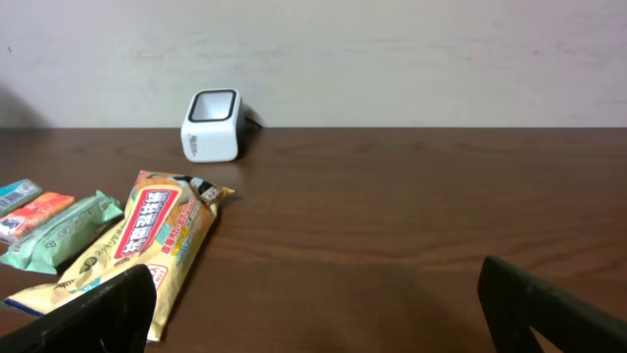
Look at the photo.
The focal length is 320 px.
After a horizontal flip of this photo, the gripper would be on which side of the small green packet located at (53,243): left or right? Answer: Left.
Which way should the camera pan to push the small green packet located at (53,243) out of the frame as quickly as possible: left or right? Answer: Right.
